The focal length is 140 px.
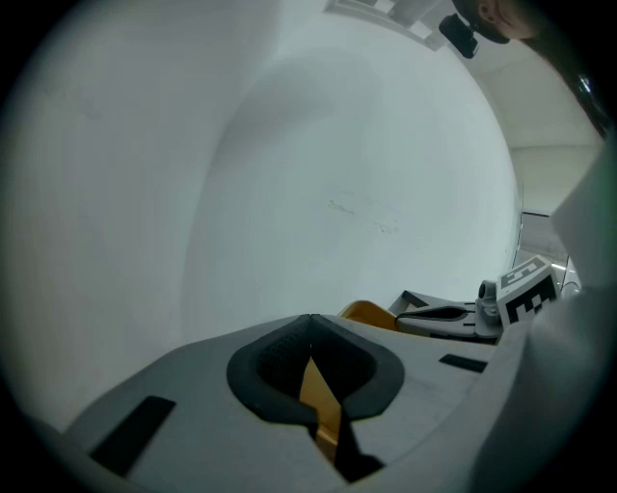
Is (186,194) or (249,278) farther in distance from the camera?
(249,278)

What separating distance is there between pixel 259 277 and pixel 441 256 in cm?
59.8

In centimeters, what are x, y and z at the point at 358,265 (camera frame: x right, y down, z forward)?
(11.6, 4.8, 34.2)

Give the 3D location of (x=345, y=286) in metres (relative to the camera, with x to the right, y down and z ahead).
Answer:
(0.086, 0.100, 0.345)

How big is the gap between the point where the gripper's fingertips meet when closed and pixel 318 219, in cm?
21.7

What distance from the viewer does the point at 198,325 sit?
0.911 feet

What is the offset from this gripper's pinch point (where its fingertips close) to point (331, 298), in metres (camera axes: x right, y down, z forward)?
(0.042, 0.075, 0.231)

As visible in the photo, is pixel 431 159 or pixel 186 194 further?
pixel 431 159

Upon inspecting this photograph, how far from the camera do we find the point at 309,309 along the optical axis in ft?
1.094

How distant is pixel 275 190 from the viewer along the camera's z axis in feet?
0.877

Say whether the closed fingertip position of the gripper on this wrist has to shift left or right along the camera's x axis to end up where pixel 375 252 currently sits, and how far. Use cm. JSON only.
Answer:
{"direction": "right", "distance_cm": 15.6}

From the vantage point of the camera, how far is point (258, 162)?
25.0 cm

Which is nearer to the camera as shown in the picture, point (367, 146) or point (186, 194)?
point (186, 194)

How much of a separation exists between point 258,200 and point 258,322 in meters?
0.272

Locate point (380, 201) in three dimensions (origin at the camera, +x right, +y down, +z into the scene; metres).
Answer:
(0.169, -0.107, 0.325)

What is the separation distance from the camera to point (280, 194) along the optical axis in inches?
10.67

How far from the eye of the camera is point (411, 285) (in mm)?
413

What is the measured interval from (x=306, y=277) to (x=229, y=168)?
0.275 metres

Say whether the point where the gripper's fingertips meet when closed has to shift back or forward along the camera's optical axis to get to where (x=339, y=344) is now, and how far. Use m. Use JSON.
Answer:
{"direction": "back", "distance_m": 0.041}

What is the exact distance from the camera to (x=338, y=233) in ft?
1.030

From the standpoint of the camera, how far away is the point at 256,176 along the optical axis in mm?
255

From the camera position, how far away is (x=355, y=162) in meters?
0.292

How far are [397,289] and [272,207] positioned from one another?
1.374 feet

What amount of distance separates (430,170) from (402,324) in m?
0.463

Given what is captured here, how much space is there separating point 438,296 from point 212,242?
78.6cm
